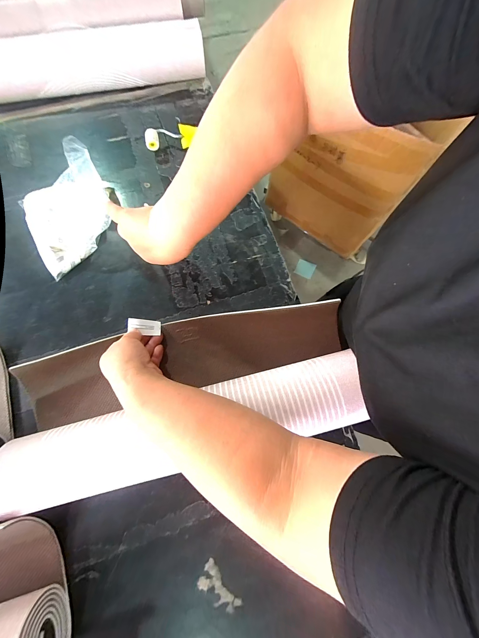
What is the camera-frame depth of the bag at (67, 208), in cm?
43.0
